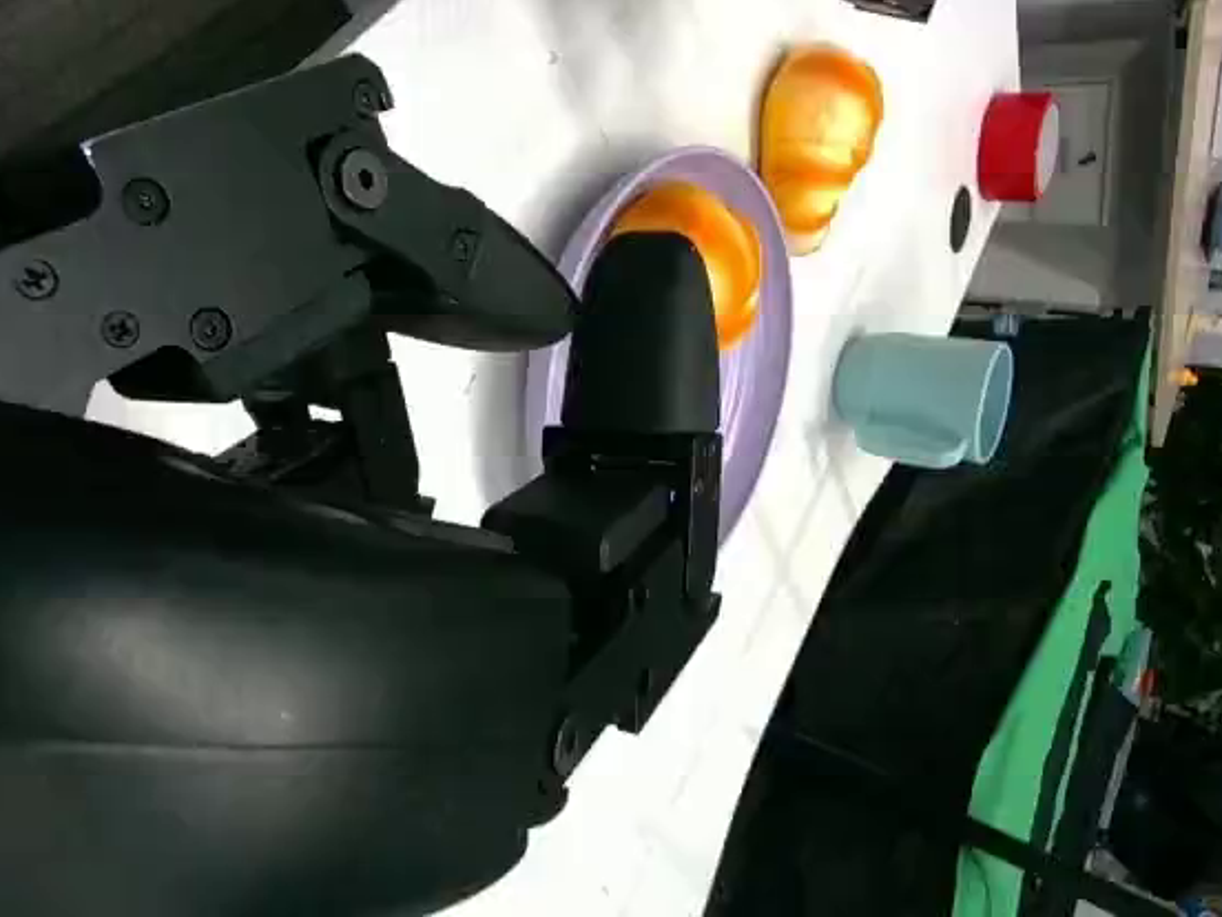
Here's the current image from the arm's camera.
- Does a rightward nudge carry the teal mug toward the centre or away from the centre of the image?
A) toward the centre
B) away from the centre
- B)
- To slide the red roll toward the centre of the photo, which side of it should I push, right or left?
A) right
B) left
- A)
